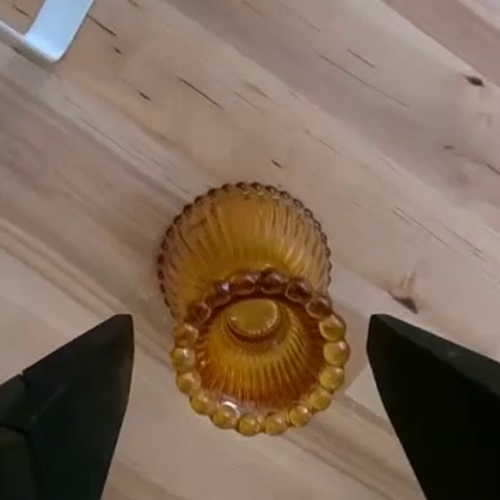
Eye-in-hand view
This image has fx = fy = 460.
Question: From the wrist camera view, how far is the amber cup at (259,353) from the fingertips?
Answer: Around 0.010m, I'd say.

